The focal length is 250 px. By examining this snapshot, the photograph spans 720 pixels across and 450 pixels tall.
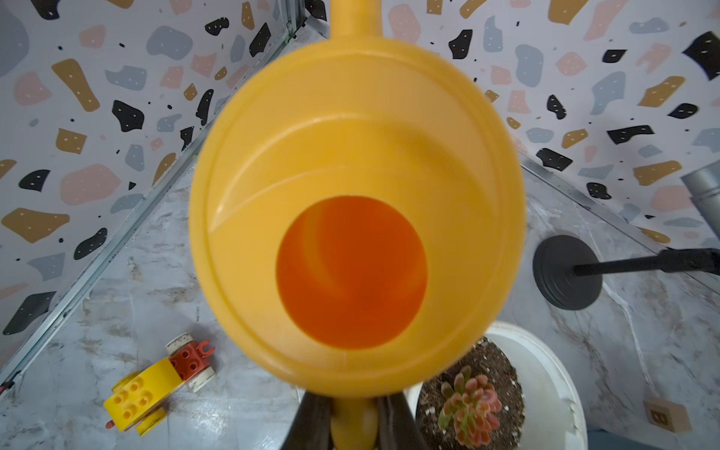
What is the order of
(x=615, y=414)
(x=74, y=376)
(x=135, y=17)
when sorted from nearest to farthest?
(x=135, y=17) → (x=74, y=376) → (x=615, y=414)

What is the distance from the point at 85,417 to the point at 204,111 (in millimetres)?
415

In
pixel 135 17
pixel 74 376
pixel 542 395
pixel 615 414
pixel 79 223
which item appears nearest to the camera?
pixel 542 395

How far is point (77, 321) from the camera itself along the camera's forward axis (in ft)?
1.022

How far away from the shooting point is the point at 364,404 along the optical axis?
0.223ft

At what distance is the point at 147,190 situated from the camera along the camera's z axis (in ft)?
1.294

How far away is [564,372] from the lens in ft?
0.771

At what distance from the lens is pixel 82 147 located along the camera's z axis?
288mm

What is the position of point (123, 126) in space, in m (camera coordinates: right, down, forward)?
(-0.292, -0.129, 0.317)

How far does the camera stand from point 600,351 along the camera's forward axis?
0.392 metres

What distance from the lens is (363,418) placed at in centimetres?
6.4

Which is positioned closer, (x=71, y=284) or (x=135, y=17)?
(x=135, y=17)

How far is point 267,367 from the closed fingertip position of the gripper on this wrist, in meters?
0.046

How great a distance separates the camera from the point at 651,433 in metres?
0.375

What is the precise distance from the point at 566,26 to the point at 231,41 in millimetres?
455

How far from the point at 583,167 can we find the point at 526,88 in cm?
17.1

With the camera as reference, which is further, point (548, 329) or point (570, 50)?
point (548, 329)

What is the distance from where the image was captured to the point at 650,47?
0.274m

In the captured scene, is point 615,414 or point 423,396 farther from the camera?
point 615,414

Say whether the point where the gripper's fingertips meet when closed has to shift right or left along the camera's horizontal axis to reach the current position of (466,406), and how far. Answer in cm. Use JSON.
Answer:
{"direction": "right", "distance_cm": 10.6}

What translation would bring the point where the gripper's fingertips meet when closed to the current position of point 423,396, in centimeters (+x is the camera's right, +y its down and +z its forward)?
(7.0, 10.6, 16.4)

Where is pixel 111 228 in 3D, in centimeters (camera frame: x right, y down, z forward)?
(-36.0, -0.9, 37.0)

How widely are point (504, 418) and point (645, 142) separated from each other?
396mm

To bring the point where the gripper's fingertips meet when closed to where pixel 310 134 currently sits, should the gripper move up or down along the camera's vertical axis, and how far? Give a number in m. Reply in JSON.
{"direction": "up", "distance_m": 0.072}

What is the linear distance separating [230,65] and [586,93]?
1.738 ft

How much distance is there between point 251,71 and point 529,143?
0.511 m

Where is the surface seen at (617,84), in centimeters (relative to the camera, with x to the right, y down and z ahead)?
(32.6, -17.6, 31.3)
